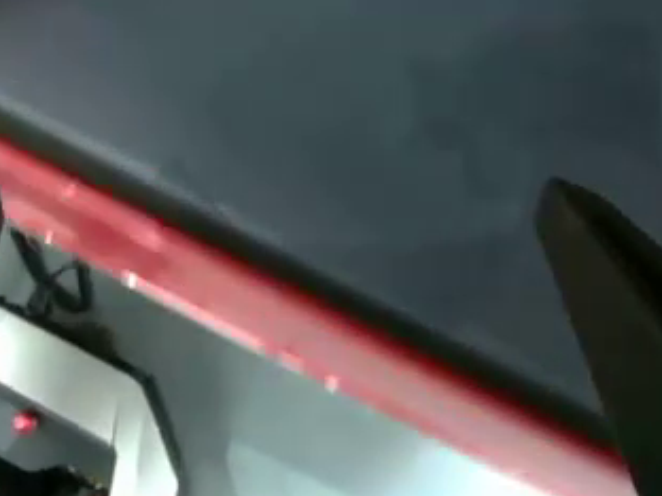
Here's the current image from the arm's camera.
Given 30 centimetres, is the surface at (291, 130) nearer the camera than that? yes
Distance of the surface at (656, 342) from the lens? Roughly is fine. 10 centimetres
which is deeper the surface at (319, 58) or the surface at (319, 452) the surface at (319, 452)
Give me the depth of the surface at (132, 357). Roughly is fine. 100 centimetres
